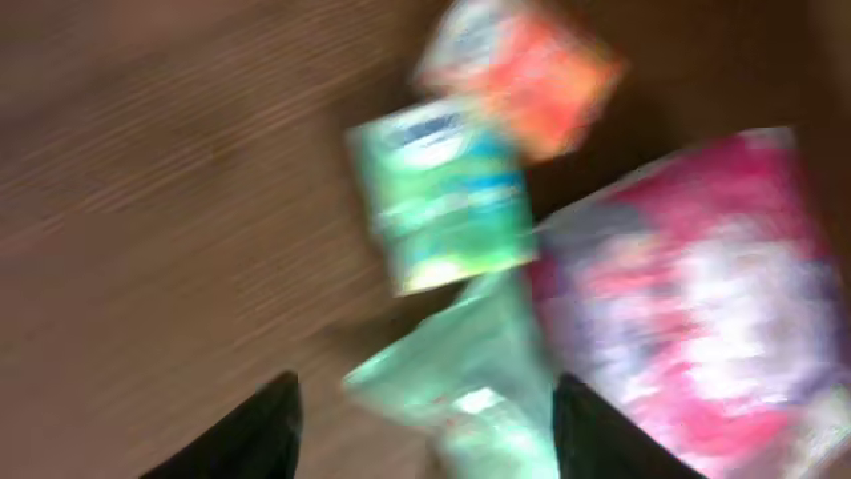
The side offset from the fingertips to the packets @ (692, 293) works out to 11.0 cm right.
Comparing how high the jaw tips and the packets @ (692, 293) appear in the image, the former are lower.
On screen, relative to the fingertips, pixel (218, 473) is lower.
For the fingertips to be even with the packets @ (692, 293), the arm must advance 7.9 cm.
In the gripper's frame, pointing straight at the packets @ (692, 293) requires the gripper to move down.
